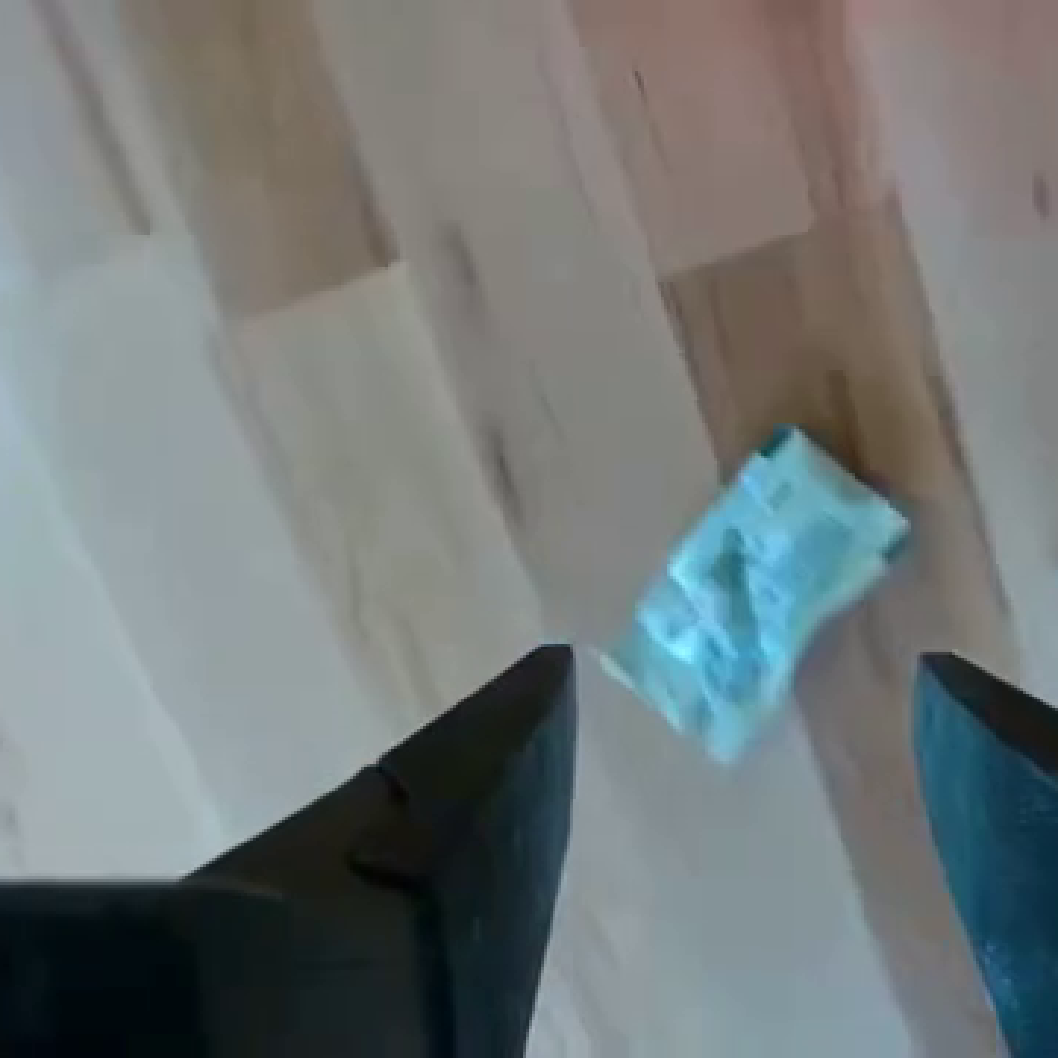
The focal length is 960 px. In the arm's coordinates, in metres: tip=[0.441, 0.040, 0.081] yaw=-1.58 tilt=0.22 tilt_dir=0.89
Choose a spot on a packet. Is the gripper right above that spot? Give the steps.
Packet: pixel (794, 542)
Spot straight below the gripper: (795, 564)
Error right in the image ≈ 0.000 m
Error up in the image ≈ 0.004 m
Image right, in the arm's axes = (cos(yaw), sin(yaw)) = (cos(-1.58), sin(-1.58)) = (-0.009, -1.000)
Image up, in the arm's axes = (-sin(yaw), cos(yaw)) = (1.000, -0.009)
Move = error right × image right + error up × image up = 0.000 × (-0.009, -1.000) + 0.004 × (1.000, -0.009) = (0.004, 0.000) m
Goal = tip + move = (0.441, 0.040) + (0.004, 0.000) = (0.445, 0.040) m
Length of the move = √(0.004² + 0.000²) = 0.004 m
Lined up (within 0.02 m)? 0.004 < 0.02, so yes
